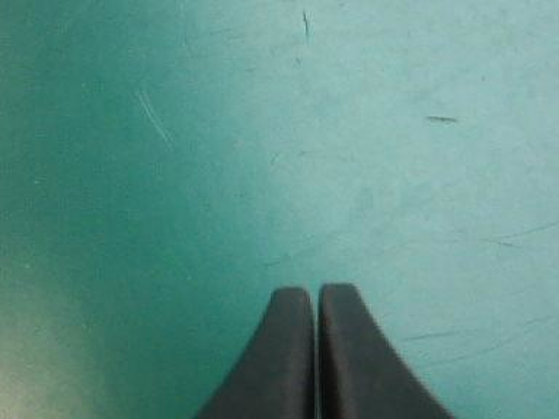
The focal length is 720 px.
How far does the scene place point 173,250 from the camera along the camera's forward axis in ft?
0.671

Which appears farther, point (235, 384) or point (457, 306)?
point (457, 306)

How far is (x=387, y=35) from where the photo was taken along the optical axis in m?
0.211

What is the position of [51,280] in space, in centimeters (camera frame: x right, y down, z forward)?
(-6.2, 1.9, 20.4)

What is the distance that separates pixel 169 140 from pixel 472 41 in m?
0.094

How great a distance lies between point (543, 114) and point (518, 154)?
15mm

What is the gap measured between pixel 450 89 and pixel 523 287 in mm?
60

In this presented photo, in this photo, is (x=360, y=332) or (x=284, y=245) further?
(x=284, y=245)

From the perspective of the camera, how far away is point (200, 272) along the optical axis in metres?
0.203

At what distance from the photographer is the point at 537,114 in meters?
0.207

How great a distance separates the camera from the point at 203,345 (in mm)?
201

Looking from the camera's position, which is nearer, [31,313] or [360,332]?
[360,332]

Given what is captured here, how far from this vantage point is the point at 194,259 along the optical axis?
0.204m

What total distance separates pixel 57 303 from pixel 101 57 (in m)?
0.071

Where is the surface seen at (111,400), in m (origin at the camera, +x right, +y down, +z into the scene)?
(-0.045, 0.051, 0.200)

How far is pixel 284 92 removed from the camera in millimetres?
210

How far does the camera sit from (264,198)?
206 millimetres

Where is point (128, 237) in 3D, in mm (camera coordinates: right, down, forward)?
(-42, 8, 205)

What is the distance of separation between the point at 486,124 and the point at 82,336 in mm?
128

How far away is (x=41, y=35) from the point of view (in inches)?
8.38
